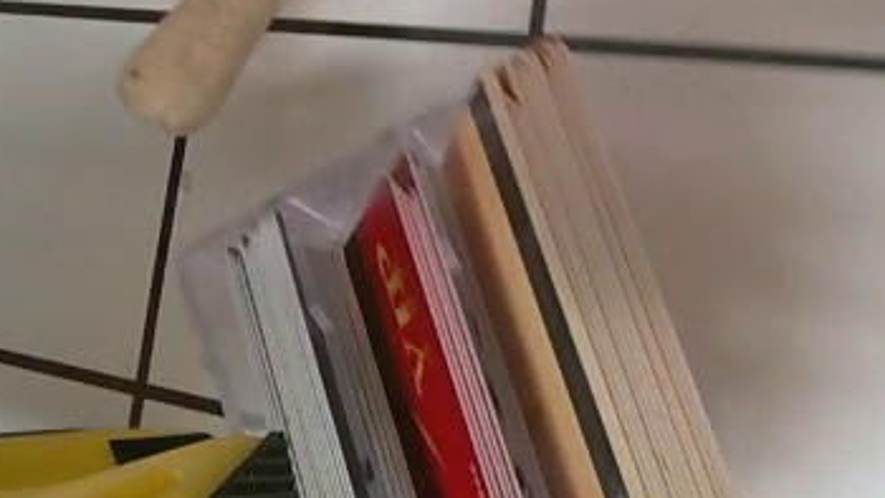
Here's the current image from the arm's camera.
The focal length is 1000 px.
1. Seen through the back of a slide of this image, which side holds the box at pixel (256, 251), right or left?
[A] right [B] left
A
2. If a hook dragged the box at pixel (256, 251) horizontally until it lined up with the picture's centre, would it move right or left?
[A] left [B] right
B
